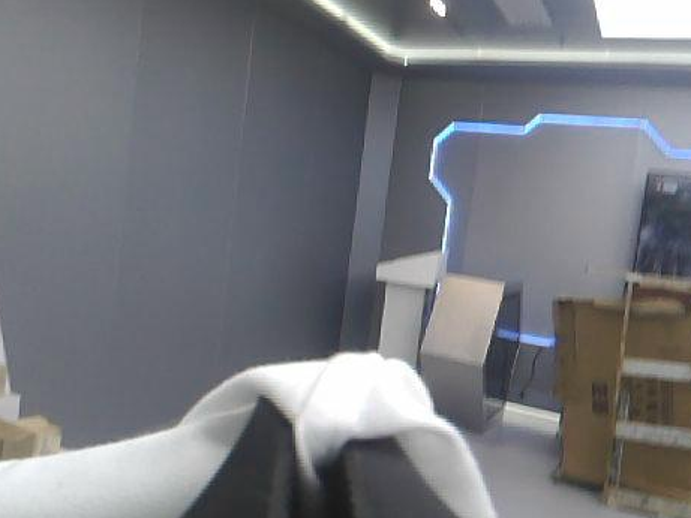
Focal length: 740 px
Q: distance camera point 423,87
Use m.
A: 6.14
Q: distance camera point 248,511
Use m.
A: 0.08
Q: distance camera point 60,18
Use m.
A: 3.01
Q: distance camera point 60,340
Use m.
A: 3.32
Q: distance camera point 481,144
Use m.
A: 5.80
